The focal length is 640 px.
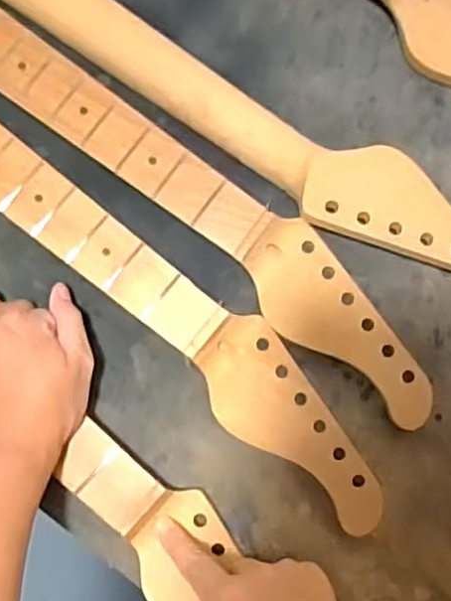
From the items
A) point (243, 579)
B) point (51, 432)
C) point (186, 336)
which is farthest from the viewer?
point (186, 336)

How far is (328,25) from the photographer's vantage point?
1.698 ft

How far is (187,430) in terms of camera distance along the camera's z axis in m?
0.475

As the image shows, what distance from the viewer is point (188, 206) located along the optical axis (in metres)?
0.478

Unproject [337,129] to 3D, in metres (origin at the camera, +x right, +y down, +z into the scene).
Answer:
(0.087, -0.131, 0.504)

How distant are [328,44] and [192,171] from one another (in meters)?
0.154

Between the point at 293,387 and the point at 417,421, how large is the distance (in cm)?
9.4

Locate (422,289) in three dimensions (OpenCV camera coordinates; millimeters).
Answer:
(153, -8, 489)

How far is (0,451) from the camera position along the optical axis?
1.279ft

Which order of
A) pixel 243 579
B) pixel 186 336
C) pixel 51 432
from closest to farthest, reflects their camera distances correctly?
1. pixel 243 579
2. pixel 51 432
3. pixel 186 336

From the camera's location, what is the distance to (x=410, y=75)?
50.7 cm

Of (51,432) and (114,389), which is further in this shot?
(114,389)

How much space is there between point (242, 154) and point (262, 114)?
3.3cm

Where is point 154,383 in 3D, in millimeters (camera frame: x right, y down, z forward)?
(-52, 62, 480)

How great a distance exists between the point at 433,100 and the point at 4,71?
32.0cm

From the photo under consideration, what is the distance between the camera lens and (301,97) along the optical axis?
20.09 inches

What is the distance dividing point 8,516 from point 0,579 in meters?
0.038

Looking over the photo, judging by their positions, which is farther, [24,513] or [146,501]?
[146,501]

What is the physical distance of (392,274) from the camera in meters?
0.490

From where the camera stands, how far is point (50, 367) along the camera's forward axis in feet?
1.376

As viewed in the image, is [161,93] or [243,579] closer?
[243,579]

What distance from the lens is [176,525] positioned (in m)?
0.438

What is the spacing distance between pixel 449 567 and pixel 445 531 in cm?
2.6
